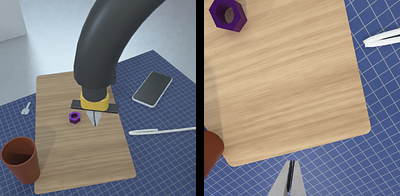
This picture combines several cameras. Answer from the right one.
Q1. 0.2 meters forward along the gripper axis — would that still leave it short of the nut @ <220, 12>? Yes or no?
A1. no

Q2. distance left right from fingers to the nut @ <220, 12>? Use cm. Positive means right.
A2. -9.3

